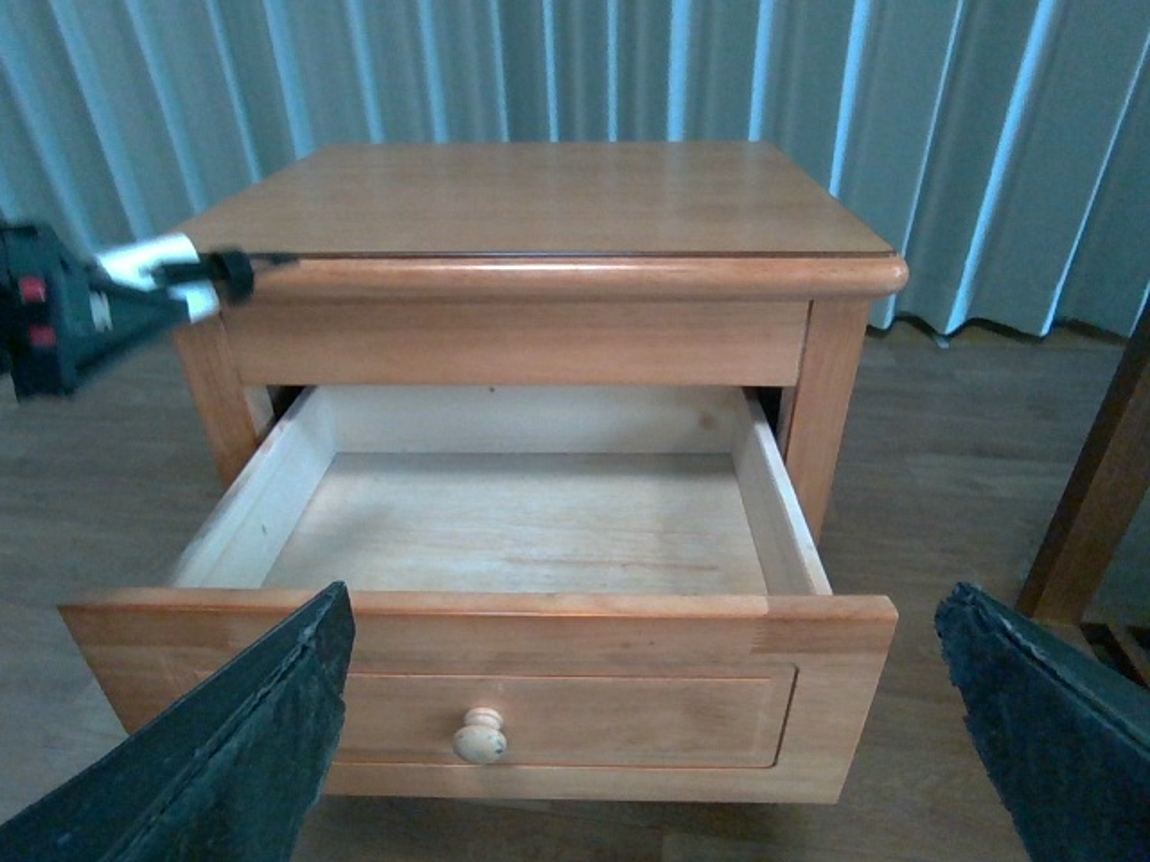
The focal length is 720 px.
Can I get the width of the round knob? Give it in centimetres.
2.3 centimetres
